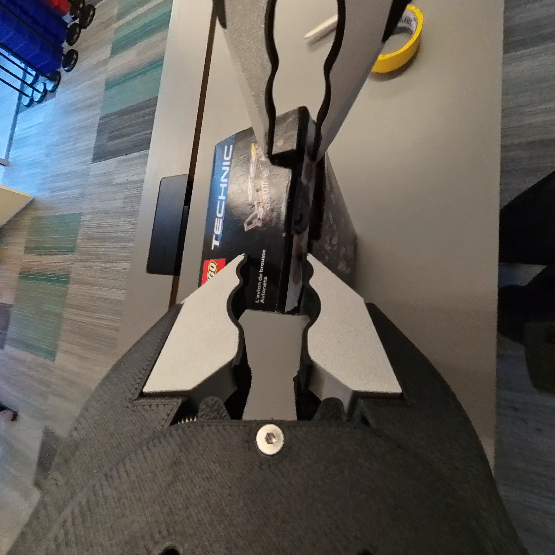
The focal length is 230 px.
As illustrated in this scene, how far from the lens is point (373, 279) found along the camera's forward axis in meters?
0.386

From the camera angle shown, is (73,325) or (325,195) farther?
(73,325)

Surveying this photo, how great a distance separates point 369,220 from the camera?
399 mm

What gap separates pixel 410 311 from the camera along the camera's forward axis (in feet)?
1.179

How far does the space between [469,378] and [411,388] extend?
0.361m

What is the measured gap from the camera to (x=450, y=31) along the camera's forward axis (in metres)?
0.385

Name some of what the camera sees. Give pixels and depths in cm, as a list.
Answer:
- blue wheeled cart (36, 39): 242.6 cm
- black flat block (168, 222): 58.4 cm
- black toy box (252, 210): 16.3 cm
- grey table (420, 180): 37.6 cm
- white pen-like stick (320, 30): 46.9 cm
- yellow tape roll (399, 45): 41.3 cm

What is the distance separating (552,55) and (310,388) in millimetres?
1645

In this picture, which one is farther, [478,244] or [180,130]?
[180,130]

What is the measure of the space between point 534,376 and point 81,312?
8.268 ft

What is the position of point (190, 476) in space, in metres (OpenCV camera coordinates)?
(-0.017, 0.038, 0.045)

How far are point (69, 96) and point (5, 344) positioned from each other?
2.627m

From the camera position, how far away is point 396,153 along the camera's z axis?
0.396 m

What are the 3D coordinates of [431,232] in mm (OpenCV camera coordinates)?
(239, -69, 361)

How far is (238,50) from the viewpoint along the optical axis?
0.370ft

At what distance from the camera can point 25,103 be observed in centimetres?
287.0

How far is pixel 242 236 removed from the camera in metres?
0.164

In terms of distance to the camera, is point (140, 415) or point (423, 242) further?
point (423, 242)
